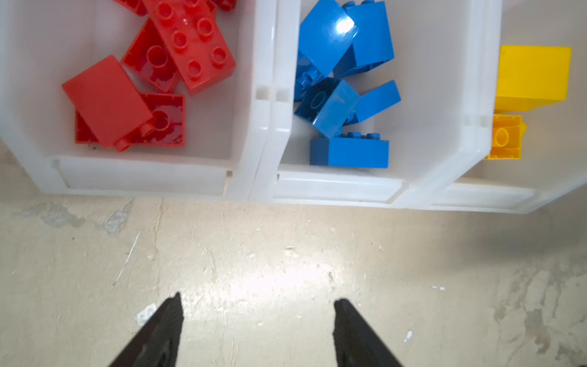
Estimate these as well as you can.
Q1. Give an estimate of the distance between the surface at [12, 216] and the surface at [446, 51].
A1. ~296 mm

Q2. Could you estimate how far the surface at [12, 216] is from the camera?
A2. Maybe 149 mm.

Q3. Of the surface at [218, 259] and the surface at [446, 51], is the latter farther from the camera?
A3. no

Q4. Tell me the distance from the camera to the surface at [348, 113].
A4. Approximately 174 mm.

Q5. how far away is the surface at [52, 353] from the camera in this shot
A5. Roughly 165 mm from the viewpoint.

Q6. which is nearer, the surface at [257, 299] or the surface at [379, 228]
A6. Pretty sure it's the surface at [257, 299].

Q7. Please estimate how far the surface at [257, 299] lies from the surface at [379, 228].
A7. Just about 118 mm.

